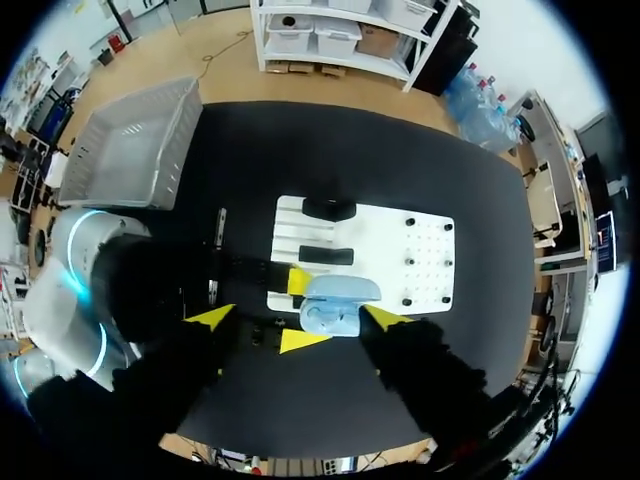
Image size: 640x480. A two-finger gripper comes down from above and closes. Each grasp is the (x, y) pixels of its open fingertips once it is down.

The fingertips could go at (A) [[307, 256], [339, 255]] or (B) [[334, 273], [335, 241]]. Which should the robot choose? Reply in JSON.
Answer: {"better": "B", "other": "too_narrow"}

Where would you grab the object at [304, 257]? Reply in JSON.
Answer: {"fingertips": [[322, 272], [324, 240]]}

